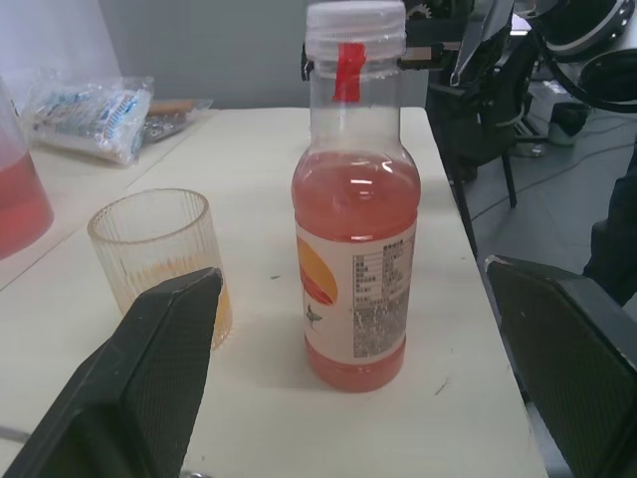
Point (167,253) has a depth from the camera of 0.215 metres.
The straight-line distance between point (19,253) and point (101,330) is 0.166 metres.
Between point (14,124) and point (237,359), the one that lies farther from the camera is point (14,124).
The z-distance from the camera to point (101,330) is 0.282 metres.
When point (19,253) and point (523,449) are compared by distance to the camera, the closer is point (523,449).
